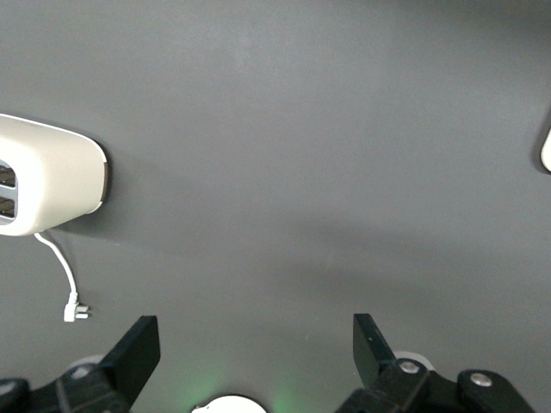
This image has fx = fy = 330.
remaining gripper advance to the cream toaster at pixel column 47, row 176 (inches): 10.9
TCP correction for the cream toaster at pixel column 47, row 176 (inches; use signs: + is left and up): (11.5, 3.2)
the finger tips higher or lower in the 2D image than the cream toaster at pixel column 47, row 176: lower
